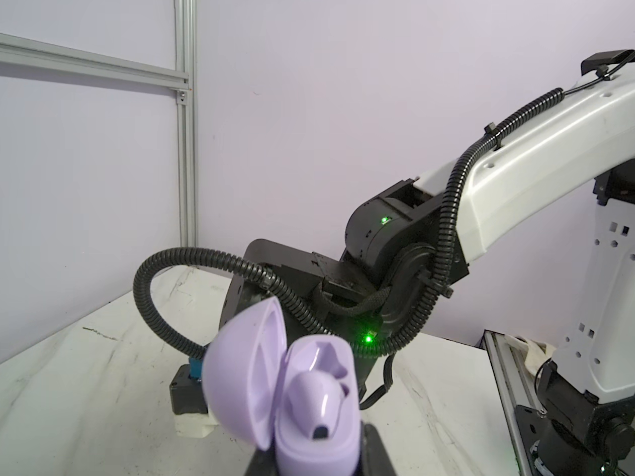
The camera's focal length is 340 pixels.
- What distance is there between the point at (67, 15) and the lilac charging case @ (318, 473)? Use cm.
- 66.2 cm
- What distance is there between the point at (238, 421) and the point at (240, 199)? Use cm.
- 76.0 cm
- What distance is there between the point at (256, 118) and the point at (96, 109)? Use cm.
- 29.1 cm
